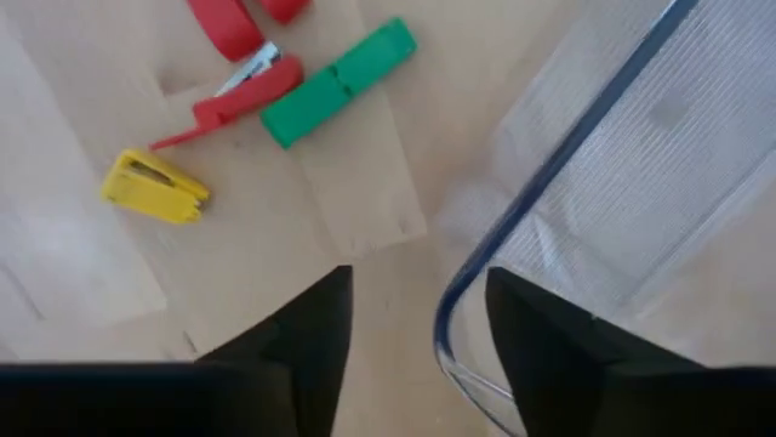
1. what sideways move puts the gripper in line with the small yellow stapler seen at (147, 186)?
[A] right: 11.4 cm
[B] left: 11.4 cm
[B]
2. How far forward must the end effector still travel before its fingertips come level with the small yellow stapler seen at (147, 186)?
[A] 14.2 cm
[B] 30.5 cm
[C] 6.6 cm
[C]
